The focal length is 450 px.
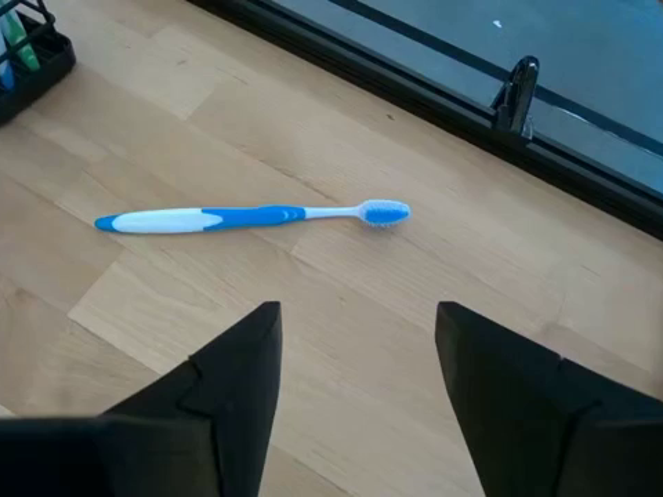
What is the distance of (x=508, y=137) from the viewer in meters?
0.30

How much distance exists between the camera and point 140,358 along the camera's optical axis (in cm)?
22.3

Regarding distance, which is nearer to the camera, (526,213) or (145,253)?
(145,253)

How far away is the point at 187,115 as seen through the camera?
0.30m

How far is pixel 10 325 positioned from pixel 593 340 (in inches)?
12.64

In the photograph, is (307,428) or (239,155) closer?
(307,428)

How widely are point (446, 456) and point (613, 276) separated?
16.4cm

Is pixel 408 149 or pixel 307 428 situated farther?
pixel 408 149

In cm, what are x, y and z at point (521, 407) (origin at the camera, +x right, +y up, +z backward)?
(3.0, -2.5, -7.1)

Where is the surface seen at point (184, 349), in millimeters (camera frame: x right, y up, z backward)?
(-76, -52, -228)

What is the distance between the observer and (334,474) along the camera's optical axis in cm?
21.4

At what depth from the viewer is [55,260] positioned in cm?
23.9

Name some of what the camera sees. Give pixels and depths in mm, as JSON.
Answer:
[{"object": "blue-and-white toothbrush", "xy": [253, 218], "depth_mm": 260}]

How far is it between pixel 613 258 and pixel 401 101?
0.18 meters

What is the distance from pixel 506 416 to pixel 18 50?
1.048ft

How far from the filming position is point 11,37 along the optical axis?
25.4cm

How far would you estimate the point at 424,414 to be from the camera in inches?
9.16

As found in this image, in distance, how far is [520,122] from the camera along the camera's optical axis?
0.973 ft
